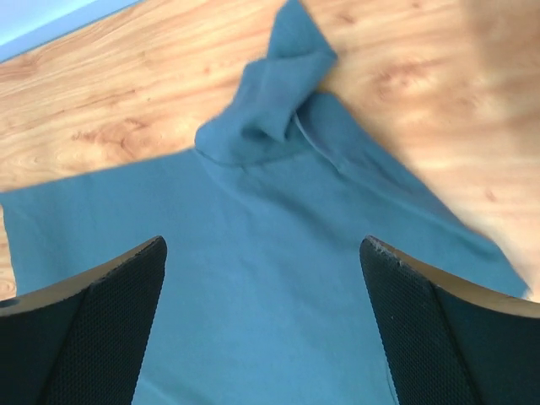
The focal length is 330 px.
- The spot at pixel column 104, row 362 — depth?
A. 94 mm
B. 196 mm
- A
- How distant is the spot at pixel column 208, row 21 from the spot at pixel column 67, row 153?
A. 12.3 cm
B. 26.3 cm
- B
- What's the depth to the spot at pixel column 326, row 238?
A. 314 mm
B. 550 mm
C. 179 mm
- A
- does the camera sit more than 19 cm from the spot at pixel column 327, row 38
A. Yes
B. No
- A
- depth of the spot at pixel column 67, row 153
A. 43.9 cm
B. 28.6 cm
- A
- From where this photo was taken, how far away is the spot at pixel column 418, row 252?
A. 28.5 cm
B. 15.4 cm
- A
